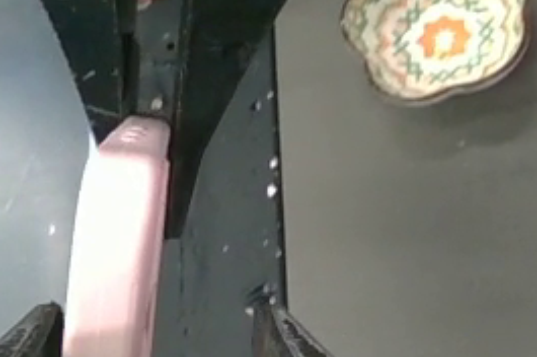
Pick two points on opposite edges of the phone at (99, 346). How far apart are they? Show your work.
Actual size: about 1.3 cm
Endpoints: (63, 343), (150, 352)
Apparent size = sqrt((150 - 63)^2 + (352 - 343)^2) = 87 px
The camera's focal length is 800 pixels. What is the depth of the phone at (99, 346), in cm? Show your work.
Distance from the camera = focal length * actual size / apparent size = 800 * 1.3 / 87 = 12.0 cm
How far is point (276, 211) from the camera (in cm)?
46.3
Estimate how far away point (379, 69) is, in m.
0.432
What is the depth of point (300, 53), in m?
0.487
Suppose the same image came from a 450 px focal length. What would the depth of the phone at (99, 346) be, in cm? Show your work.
Distance from the camera = focal length * actual size / apparent size = 450 * 1.3 / 87 = 6.7 cm
